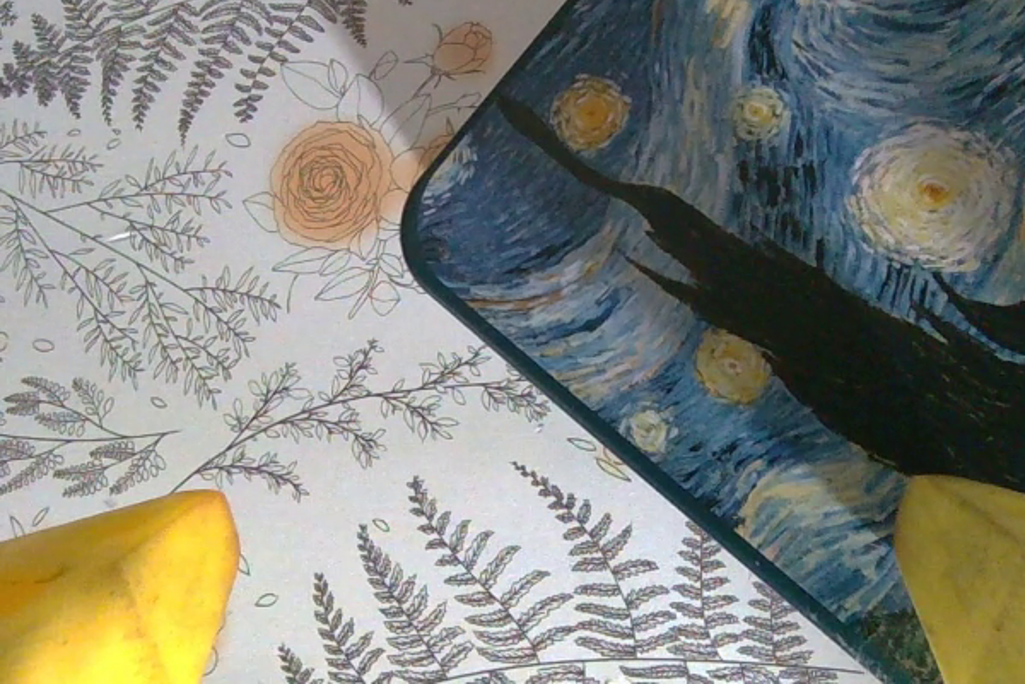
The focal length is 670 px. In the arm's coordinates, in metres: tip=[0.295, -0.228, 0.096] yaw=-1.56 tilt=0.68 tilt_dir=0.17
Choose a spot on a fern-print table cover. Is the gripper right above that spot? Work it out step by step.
Fern-print table cover: at (245, 47)
Going straight down, the gripper lands at: (606, 471)
Offset right in the image ≈ -0.115 m
Offset up in the image ≈ 0.135 m
Image right, in the arm's axes = (cos(yaw), sin(yaw)) = (cos(-1.56), sin(-1.56)) = (0.011, -1.000)
Image up, in the arm's axes = (-sin(yaw), cos(yaw)) = (1.000, 0.011)
Move = offset right × image right + offset up × image up = -0.115 × (0.011, -1.000) + 0.135 × (1.000, 0.011) = (0.134, 0.116) m
Target = tip + move = (0.295, -0.228) + (0.134, 0.116) = (0.429, -0.112) m
Length of the move = √(0.134² + 0.116²) = 0.177 m
Lined up (within 0.02 m)? 0.177 ≥ 0.02, so no
